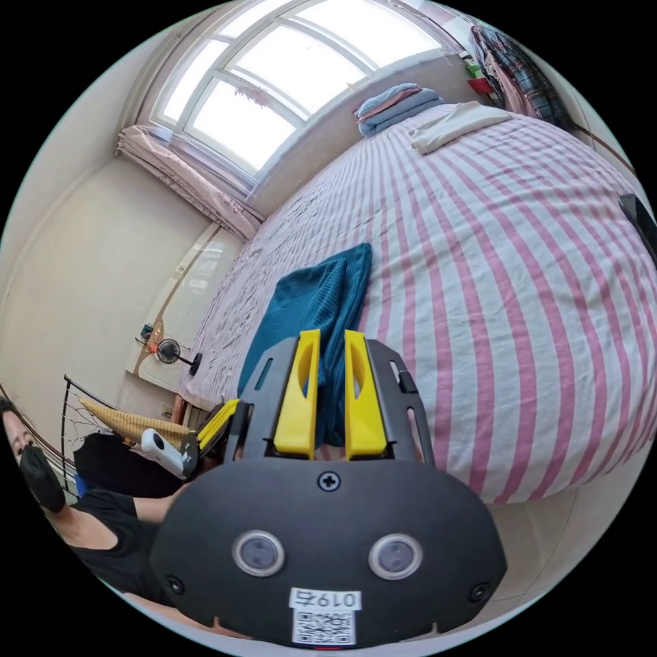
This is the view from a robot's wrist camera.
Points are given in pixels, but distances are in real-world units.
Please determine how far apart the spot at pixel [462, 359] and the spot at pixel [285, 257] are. Looks like 32.5 inches.
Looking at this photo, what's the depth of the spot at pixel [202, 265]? 80.4 inches.
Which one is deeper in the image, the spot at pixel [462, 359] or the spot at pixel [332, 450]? The farther one is the spot at pixel [332, 450].
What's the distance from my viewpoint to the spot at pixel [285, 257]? 32.4 inches from the camera.
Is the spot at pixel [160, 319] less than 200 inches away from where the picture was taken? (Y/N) Y.
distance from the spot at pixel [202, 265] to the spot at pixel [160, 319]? Around 34.3 inches.
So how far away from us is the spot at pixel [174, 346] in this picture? Roughly 50.8 inches from the viewpoint.
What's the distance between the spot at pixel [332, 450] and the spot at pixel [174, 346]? About 65.9 inches, straight-line.
